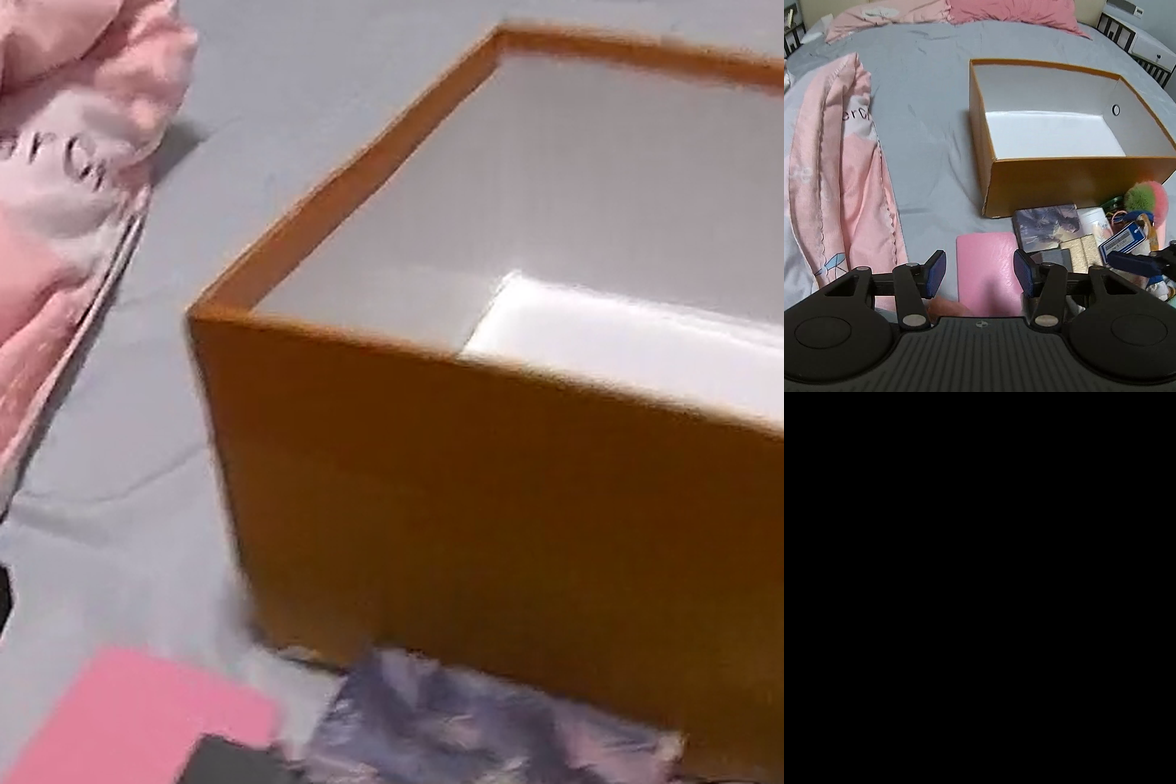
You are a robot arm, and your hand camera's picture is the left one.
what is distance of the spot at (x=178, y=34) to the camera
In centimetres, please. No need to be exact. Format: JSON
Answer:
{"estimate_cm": 56}
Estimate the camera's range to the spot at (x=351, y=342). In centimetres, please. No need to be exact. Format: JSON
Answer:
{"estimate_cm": 24}
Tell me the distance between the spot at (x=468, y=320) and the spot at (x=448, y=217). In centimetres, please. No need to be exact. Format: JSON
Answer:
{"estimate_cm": 5}
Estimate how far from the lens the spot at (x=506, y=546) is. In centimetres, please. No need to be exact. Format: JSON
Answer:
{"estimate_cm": 25}
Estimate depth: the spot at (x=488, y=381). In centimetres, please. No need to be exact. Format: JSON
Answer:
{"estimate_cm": 23}
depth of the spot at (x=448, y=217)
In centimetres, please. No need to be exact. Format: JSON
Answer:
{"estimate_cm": 41}
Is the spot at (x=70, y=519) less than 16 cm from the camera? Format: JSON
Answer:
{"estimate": false}
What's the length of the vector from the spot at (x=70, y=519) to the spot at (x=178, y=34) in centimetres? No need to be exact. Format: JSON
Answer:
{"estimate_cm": 31}
